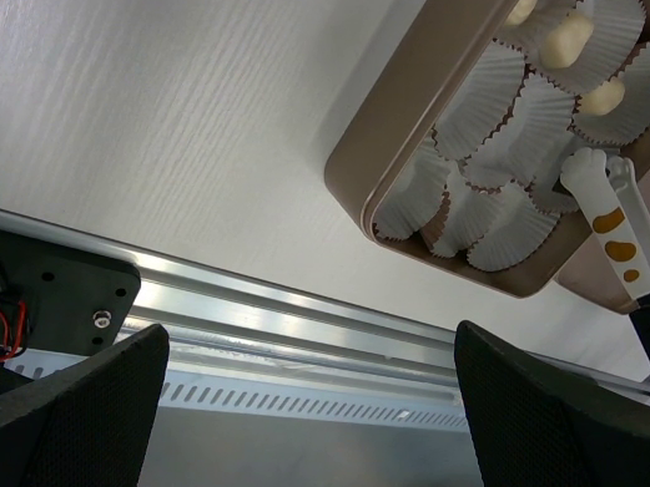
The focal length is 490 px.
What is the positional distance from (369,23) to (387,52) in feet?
0.066

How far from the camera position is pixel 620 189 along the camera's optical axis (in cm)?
29.3

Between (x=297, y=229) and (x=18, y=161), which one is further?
(x=297, y=229)

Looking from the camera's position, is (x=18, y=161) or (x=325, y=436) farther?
(x=325, y=436)

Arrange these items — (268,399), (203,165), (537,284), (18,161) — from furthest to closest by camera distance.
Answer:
(268,399) → (537,284) → (203,165) → (18,161)

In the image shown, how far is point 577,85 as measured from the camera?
0.308 m

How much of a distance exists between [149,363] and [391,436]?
45.3 centimetres

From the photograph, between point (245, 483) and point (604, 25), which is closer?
point (604, 25)

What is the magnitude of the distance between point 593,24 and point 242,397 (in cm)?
35.7

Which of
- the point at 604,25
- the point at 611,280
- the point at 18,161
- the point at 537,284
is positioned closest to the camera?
the point at 18,161

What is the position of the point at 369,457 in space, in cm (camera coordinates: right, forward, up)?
(5.0, 53.8, -24.0)

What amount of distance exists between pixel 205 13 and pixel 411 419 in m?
0.441

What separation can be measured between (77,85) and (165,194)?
0.071 metres

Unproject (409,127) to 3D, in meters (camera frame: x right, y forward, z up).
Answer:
(0.043, 0.251, 0.058)

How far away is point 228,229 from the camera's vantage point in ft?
0.992

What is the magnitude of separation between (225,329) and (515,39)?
0.257m

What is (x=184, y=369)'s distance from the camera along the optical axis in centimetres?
35.1

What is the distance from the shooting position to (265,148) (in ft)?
0.923

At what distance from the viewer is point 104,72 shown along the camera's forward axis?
22.7 cm

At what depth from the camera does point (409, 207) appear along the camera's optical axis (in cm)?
32.6

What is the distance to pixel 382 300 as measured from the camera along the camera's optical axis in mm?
396

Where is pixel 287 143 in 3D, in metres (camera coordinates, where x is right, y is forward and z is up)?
(-0.022, 0.285, 0.057)

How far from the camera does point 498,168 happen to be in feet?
1.096
